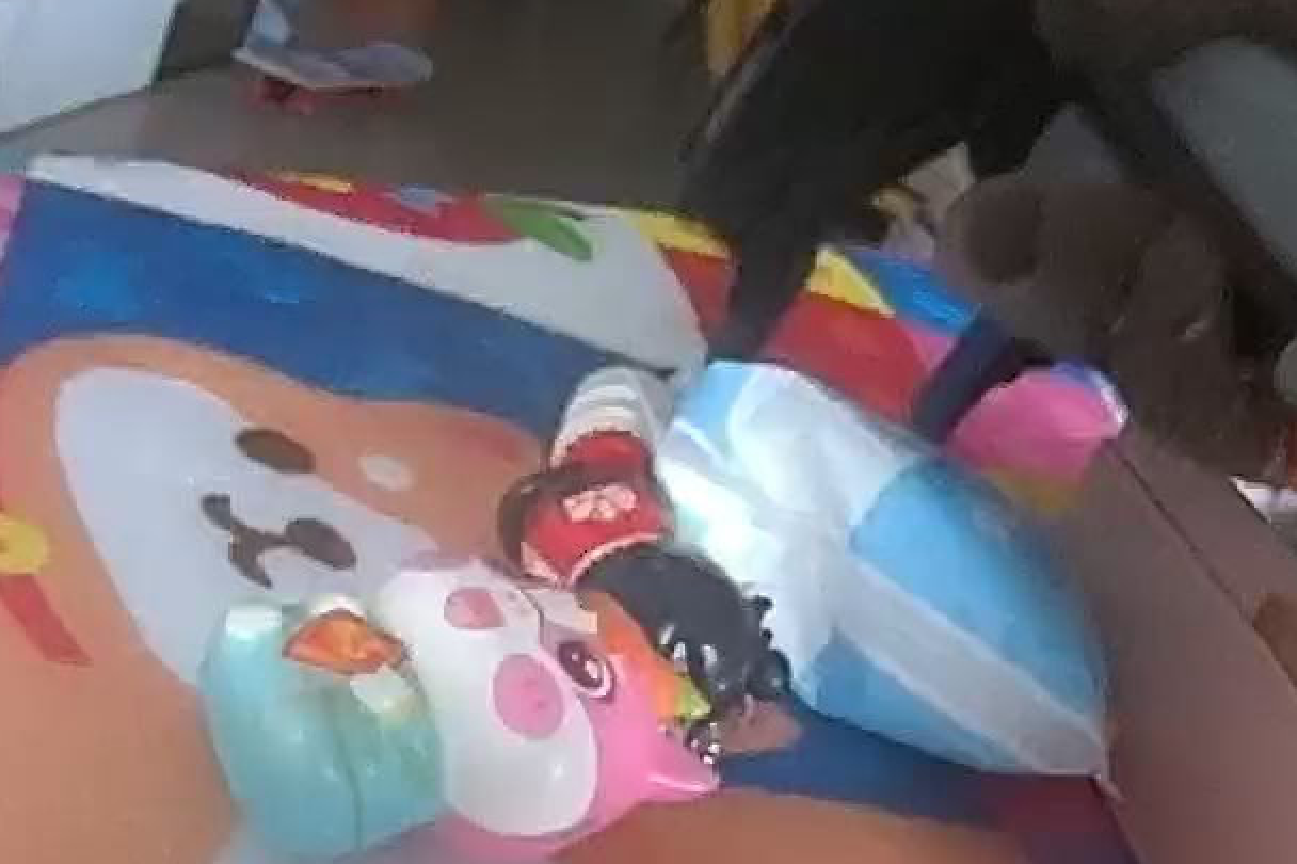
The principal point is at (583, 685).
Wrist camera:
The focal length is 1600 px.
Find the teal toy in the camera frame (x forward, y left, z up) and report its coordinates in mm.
[199, 32, -11]
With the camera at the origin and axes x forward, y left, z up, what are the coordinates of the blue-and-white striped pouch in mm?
[288, -54, 11]
